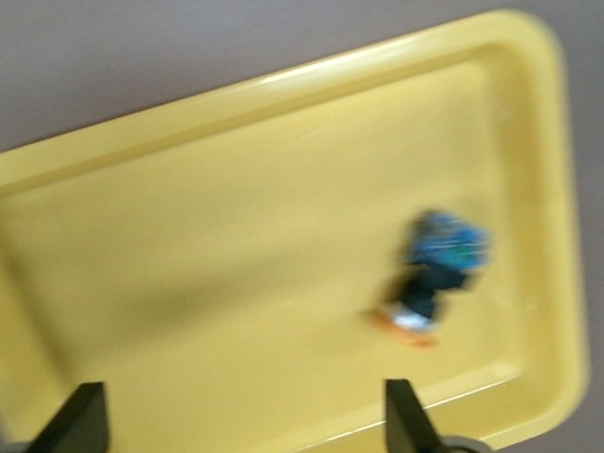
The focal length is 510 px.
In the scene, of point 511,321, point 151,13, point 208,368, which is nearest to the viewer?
point 151,13

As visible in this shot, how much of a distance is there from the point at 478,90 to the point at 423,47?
5.4cm

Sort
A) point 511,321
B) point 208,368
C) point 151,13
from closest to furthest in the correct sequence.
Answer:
1. point 151,13
2. point 208,368
3. point 511,321

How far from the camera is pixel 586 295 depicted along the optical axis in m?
0.343

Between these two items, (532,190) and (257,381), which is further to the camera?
(257,381)

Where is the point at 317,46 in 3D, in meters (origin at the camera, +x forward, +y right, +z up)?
(0.261, 0.008, 0.094)

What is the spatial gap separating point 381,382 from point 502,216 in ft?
0.430

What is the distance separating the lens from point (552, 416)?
333 millimetres

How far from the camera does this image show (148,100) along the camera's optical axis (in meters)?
0.255

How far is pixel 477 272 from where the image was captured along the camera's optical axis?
0.324 meters

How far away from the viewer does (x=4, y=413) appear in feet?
0.891

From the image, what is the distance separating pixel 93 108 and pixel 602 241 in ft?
1.039

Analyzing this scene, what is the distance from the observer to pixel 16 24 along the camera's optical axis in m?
0.233

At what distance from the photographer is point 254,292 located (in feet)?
0.986

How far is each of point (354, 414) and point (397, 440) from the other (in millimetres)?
219

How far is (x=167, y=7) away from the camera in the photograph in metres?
0.243

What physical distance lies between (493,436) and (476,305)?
8.4 centimetres

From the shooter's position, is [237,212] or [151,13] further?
[237,212]

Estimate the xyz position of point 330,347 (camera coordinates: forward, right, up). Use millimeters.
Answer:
(322, 18, -76)

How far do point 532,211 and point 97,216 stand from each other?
243mm

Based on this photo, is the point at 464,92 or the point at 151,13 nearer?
the point at 151,13

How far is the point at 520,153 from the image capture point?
11.18 inches

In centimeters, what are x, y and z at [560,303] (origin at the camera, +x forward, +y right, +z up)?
(30.6, 15.2, -4.5)
